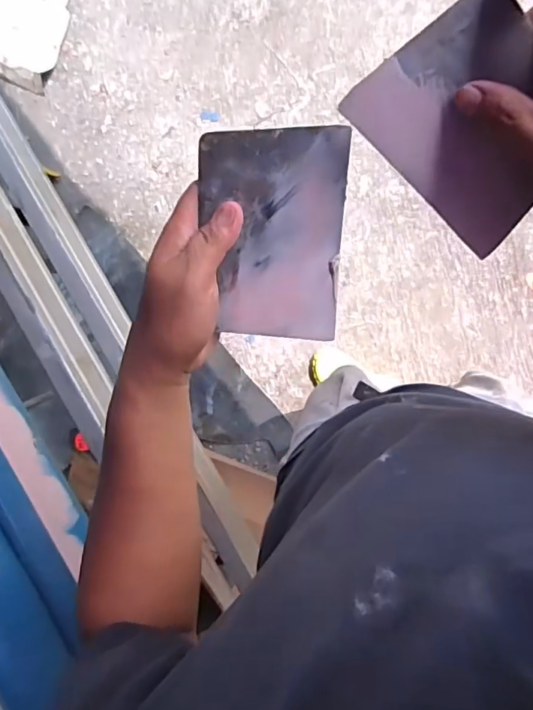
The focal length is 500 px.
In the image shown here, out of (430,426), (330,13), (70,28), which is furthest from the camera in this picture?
(70,28)

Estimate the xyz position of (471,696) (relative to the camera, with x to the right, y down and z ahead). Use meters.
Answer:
(0.085, 0.141, 0.205)

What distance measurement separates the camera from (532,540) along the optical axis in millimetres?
271

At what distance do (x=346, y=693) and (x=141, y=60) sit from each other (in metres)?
1.718

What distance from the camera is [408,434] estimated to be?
39.4 centimetres

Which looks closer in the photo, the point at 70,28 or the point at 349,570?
the point at 349,570

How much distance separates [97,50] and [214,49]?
391mm

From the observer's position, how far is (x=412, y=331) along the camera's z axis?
4.705ft

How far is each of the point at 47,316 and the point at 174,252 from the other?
626 mm

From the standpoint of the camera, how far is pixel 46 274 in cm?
90.3

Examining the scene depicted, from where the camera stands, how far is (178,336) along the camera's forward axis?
0.319m

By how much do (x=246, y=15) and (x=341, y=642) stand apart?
5.358 feet

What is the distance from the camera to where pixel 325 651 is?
225 mm

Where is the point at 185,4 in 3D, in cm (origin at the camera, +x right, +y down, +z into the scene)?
(-23.7, -102.9, 145.7)

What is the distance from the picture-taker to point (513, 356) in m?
1.377

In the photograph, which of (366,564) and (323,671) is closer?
(323,671)

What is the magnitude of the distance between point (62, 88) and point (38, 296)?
1086 mm

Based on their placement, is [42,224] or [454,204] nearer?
[454,204]

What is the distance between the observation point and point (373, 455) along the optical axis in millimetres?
375

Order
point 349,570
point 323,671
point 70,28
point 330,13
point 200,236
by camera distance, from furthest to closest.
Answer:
point 70,28 > point 330,13 > point 200,236 > point 349,570 > point 323,671

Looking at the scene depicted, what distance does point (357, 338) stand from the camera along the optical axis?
1464 mm

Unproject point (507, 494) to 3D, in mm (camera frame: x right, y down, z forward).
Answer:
(152, 89, 314)

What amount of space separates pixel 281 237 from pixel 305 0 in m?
1.398
